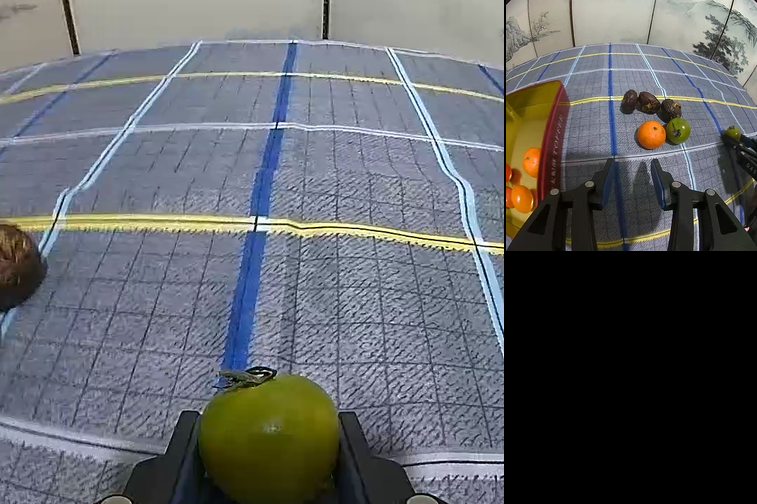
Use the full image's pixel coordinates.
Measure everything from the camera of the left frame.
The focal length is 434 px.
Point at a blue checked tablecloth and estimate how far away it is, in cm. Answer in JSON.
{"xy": [341, 272], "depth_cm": 17.3}
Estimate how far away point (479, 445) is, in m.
0.122
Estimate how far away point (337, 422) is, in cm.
10.6
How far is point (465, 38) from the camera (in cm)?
57.0
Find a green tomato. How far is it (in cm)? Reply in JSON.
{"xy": [268, 443], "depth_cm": 9.6}
